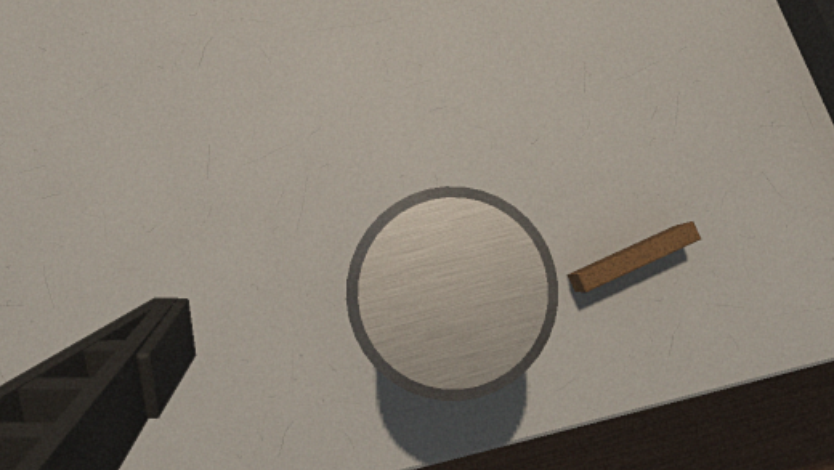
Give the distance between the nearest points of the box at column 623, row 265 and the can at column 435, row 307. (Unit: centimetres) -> 2.7
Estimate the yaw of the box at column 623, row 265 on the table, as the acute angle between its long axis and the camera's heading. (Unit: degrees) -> 68
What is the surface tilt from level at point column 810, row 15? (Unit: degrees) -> 89
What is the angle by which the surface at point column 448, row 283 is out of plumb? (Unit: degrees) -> 90
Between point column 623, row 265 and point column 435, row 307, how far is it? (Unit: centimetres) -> 13.0
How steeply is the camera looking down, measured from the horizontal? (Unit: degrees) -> 86
